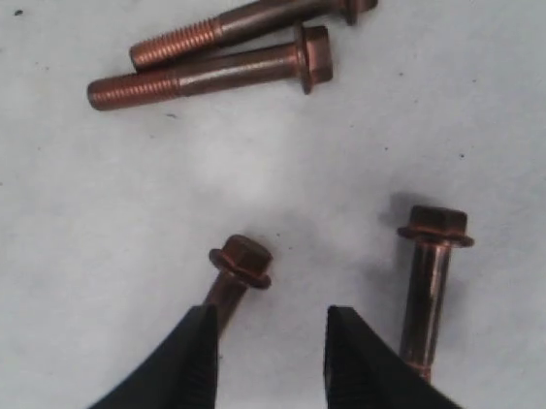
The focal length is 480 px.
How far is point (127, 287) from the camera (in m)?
0.152
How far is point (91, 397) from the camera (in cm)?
15.4
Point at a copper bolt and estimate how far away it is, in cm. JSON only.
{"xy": [253, 19], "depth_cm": 13.6}
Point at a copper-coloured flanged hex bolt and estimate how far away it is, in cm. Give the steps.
Position in the image: (436, 230)
Edges: (400, 348), (445, 209)
Size in the image = √((445 − 400)² + (348 − 209)²) = 146 px
True size ≈ 4.3 cm
Distance from the camera = focal length × true size ÷ size in the image = 480 × 4.3 ÷ 146 = 14.1 cm
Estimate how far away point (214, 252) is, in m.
0.144
